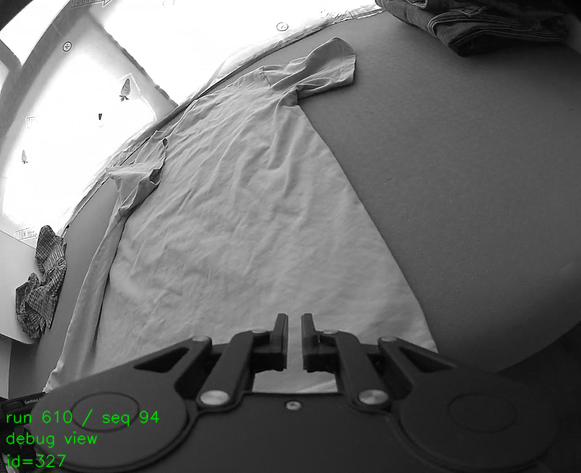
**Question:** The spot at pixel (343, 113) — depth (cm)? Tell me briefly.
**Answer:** It's about 31.1 centimetres away.

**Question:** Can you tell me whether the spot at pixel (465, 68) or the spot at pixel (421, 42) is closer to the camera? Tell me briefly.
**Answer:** The spot at pixel (465, 68) is nearer the lens.

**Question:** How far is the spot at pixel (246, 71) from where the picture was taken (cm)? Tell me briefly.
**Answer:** It's roughly 55.6 centimetres from the lens.

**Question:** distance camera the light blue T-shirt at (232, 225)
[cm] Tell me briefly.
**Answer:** Looks like 29.7 centimetres.

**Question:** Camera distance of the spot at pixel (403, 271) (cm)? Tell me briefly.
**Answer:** Approximately 19.7 centimetres.

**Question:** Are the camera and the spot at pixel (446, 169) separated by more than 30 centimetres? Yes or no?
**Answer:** No

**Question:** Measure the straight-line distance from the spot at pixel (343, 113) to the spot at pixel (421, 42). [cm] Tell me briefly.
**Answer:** Somewhere around 24.9 centimetres.

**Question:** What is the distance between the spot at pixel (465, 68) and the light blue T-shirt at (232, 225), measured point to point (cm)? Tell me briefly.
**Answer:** My estimate is 38.9 centimetres.

